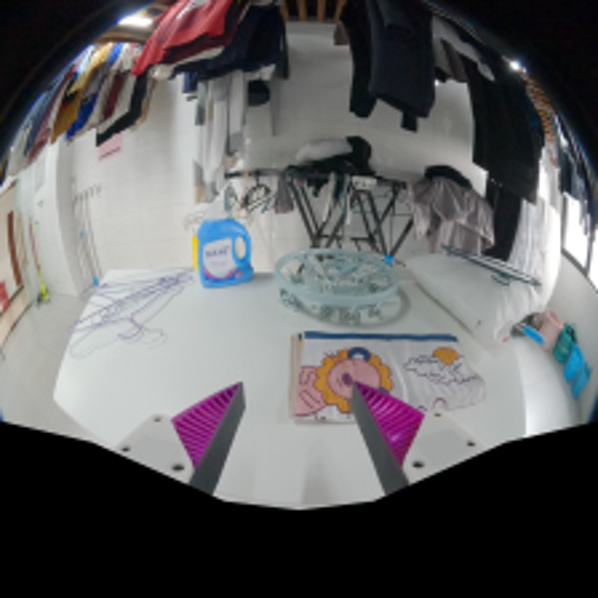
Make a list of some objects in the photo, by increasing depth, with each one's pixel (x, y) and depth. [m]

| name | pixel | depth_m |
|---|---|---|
| cartoon zipper pouch | [425, 372] | 0.354 |
| white pillow | [489, 308] | 0.380 |
| blue detergent bottle | [220, 268] | 0.607 |
| gray garment | [447, 212] | 0.929 |
| white pillow | [316, 150] | 1.128 |
| gray garment | [284, 198] | 1.291 |
| black folding rack | [324, 233] | 1.603 |

